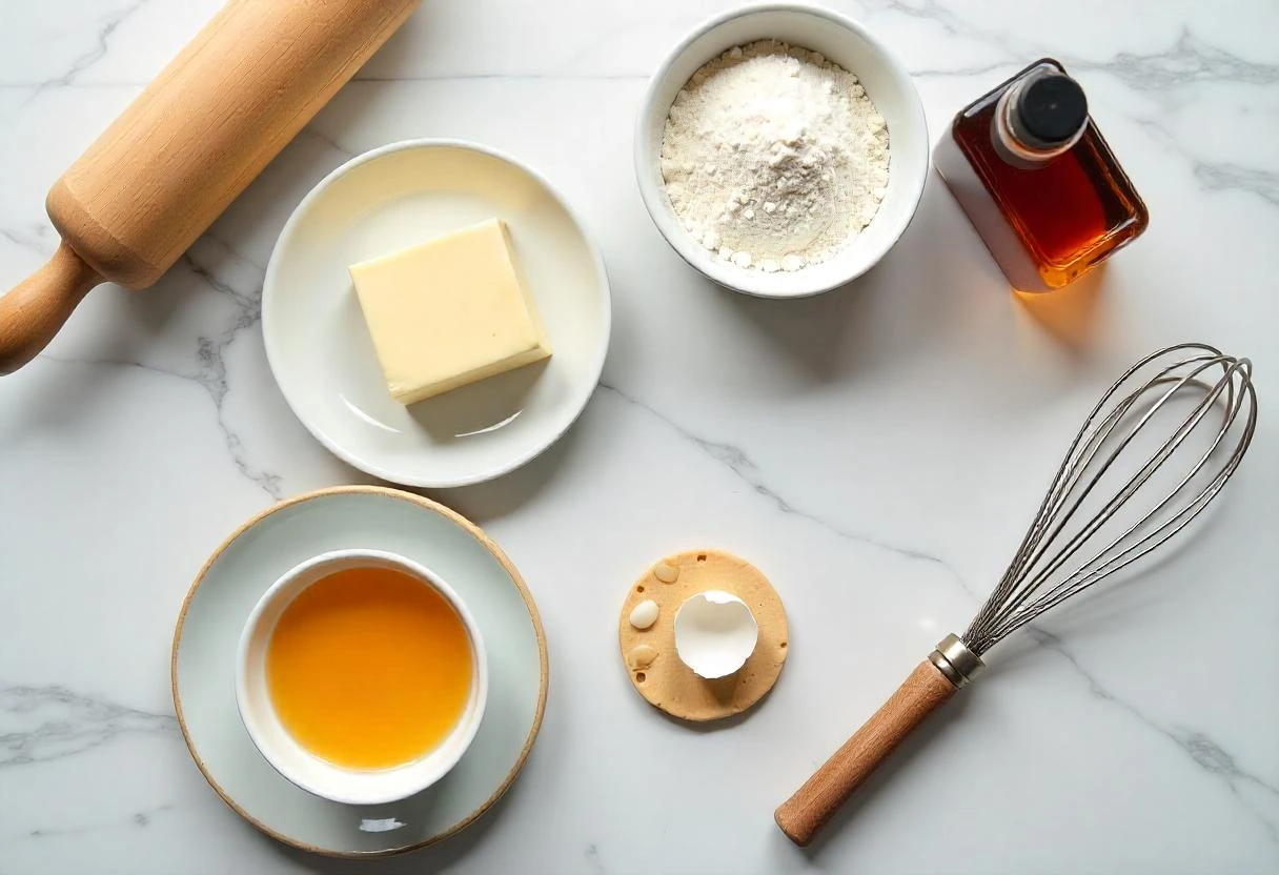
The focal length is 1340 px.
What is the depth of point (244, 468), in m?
0.577
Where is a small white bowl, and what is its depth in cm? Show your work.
Pixel: (302, 757)
Opposite edges: (273, 584), (414, 791)
Size in pixels = sqrt((414 - 273)^2 + (791 - 584)^2) = 250 px
Real size ≈ 9.7 cm
Depth = focal length * real size / size in pixels = 1340 * 9.7 / 250 = 52.0 cm
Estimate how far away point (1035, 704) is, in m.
0.586
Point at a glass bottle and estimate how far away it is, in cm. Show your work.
Pixel: (1040, 181)
Opposite edges: (996, 88), (1083, 272)
Size in pixels = sqrt((1083 - 996)^2 + (272 - 88)^2) = 204 px
Real size ≈ 8.0 cm
Depth = focal length * real size / size in pixels = 1340 * 8.0 / 204 = 52.5 cm
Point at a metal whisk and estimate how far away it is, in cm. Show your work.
Pixel: (1075, 535)
Opposite edges: (787, 834), (1243, 359)
Size in pixels = sqrt((1243 - 787)^2 + (834 - 359)^2) = 658 px
Real size ≈ 28.6 cm
Depth = focal length * real size / size in pixels = 1340 * 28.6 / 658 = 58.2 cm
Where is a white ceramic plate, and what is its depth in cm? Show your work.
Pixel: (280, 555)
Opposite edges: (173, 666), (546, 668)
Size in pixels = sqrt((546 - 173)^2 + (668 - 666)^2) = 373 px
Real size ≈ 15.4 cm
Depth = focal length * real size / size in pixels = 1340 * 15.4 / 373 = 55.3 cm
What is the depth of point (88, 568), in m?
0.579
